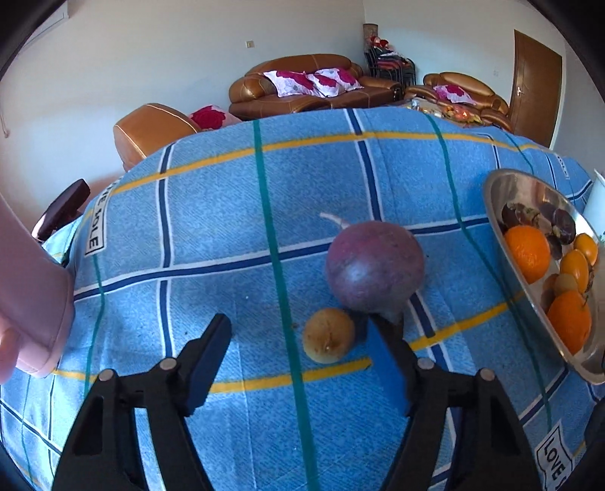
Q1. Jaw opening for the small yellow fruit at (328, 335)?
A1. 28 mm

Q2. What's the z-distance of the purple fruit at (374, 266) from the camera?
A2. 96 mm

